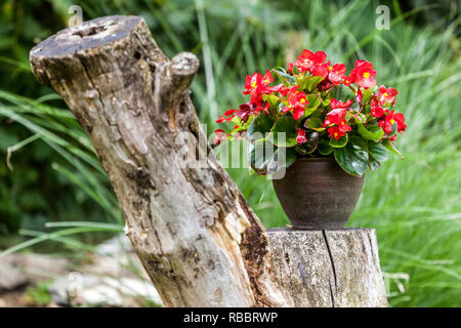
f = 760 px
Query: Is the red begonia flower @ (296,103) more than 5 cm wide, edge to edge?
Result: No
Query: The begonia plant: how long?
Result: Approx. 23.9 cm
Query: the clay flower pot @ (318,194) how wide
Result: Approx. 11.5 cm
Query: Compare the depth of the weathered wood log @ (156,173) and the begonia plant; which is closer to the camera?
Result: The weathered wood log
